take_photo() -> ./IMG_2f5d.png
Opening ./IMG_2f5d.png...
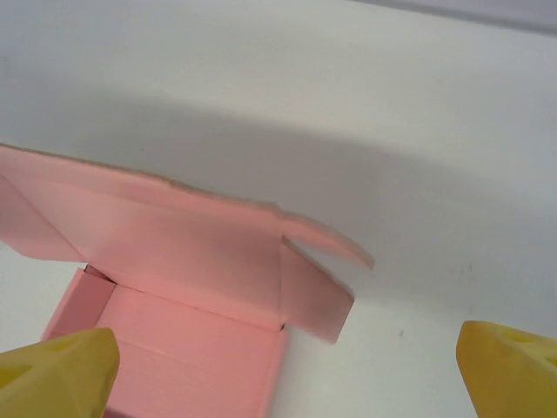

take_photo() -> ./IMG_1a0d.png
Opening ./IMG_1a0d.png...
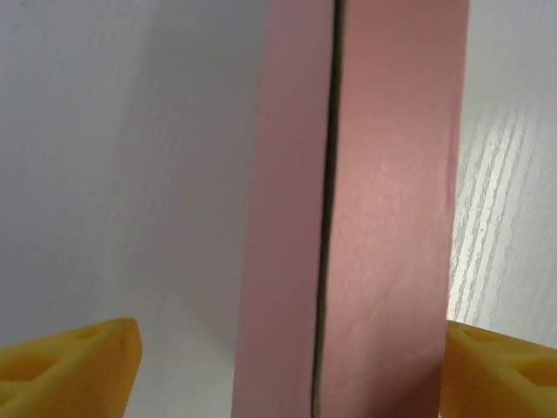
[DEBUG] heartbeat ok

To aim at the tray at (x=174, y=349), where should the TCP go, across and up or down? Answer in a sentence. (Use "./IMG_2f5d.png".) You point straight at the tray at (x=174, y=349) after moving 7.9 centimeters left and 12.8 centimeters down.
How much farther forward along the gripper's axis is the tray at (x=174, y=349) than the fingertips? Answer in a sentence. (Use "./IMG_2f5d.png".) Depth-wise, along the approach, the tray at (x=174, y=349) lies in front of the fingers by 10.9 centimeters.
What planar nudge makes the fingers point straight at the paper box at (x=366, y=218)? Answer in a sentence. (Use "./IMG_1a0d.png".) To point right at the paper box at (x=366, y=218), I need to shift 1.7 centimeters right and 3.9 centimeters up.
